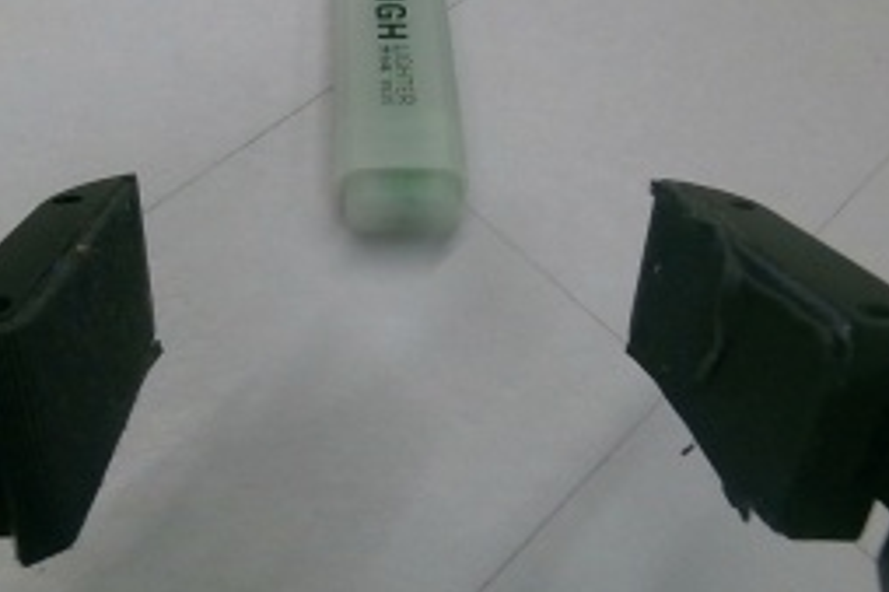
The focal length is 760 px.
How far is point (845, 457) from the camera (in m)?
0.076
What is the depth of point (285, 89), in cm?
16.7
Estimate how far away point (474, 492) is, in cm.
12.7
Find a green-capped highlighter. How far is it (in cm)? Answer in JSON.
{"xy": [397, 110], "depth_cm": 14.8}
